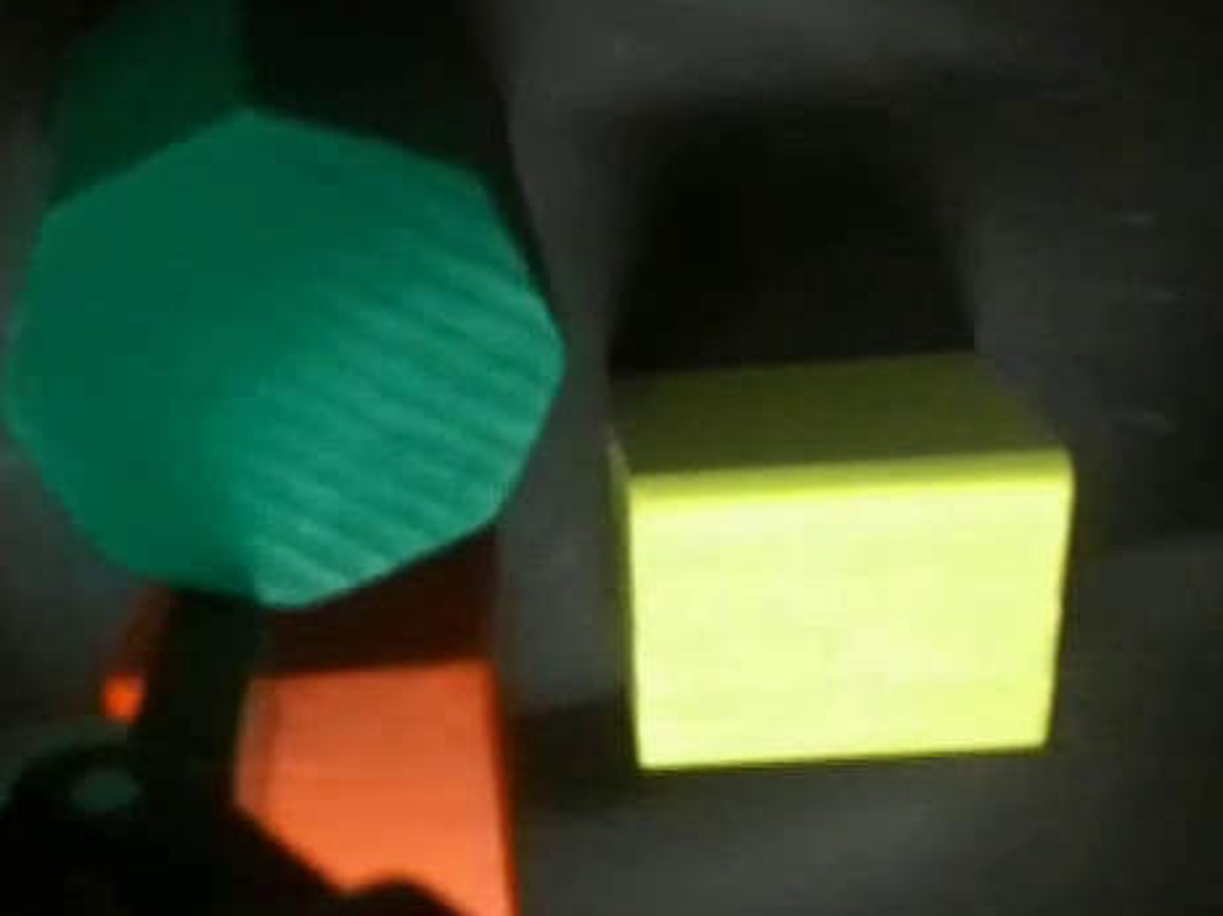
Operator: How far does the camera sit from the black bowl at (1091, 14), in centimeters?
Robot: About 14.5 centimeters.
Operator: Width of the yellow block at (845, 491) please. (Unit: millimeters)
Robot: About 33 millimeters.
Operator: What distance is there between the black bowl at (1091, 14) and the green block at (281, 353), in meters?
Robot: About 0.068 meters.
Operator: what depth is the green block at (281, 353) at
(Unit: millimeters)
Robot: About 125 millimeters.
